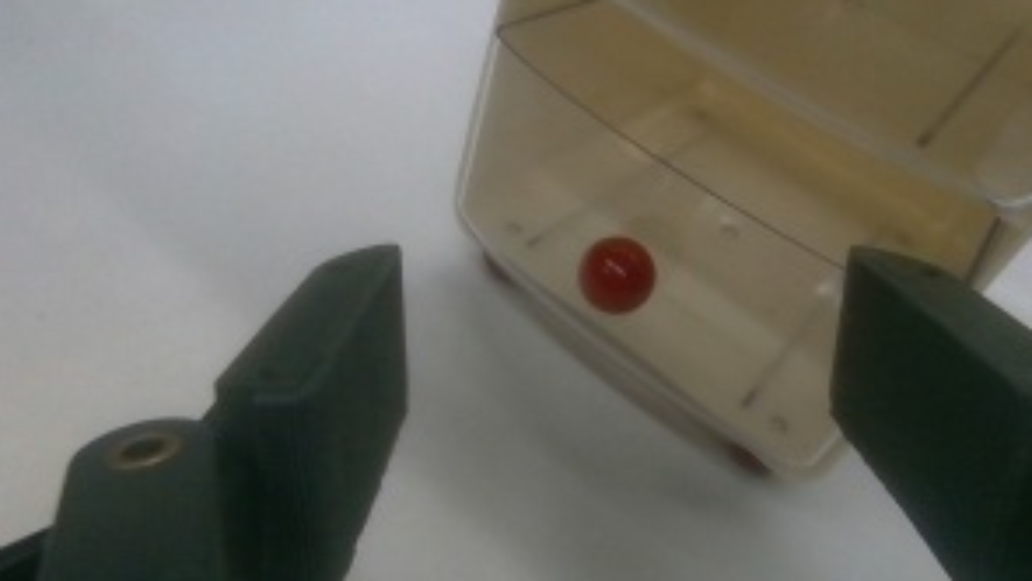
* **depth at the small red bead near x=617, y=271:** 165 mm
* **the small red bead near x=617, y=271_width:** 16 mm
